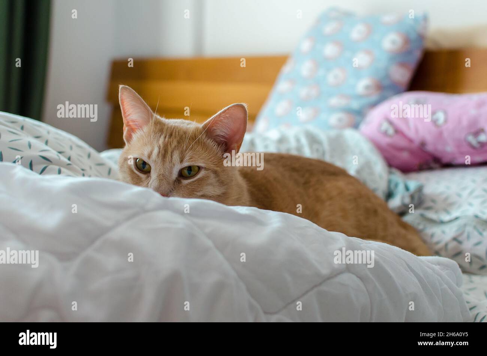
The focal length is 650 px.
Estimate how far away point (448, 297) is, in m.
0.536
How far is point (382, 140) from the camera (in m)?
0.940
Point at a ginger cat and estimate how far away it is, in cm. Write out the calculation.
Pixel: (265, 188)
Edges: (123, 131), (428, 248)
Apparent size = sqrt((428 - 123)^2 + (248 - 131)^2) = 327 px
Physical size: about 34.0 cm
Distance from the camera = focal length * physical size / apparent size = 650 * 34.0 / 327 = 67.6 cm
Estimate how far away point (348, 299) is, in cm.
46.7
